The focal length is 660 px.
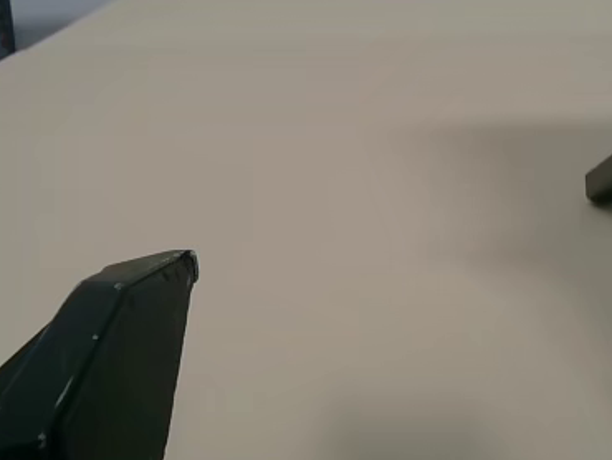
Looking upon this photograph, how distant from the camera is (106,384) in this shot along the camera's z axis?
0.231 ft

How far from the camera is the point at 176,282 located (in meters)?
0.096

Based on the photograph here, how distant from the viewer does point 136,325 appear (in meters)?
0.079

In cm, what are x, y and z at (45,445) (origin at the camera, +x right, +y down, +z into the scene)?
(-2.3, 1.9, 6.1)

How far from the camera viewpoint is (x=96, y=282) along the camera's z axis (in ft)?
0.260

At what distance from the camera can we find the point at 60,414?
0.062 m

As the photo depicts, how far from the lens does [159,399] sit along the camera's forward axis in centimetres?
8.7

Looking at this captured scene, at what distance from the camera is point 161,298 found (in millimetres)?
88

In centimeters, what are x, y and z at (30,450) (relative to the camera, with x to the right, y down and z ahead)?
(-2.4, 2.0, 6.0)

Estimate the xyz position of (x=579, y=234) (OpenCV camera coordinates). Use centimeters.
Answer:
(10.1, 0.2, 23.5)

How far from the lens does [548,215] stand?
248mm

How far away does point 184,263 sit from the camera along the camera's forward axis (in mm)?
100
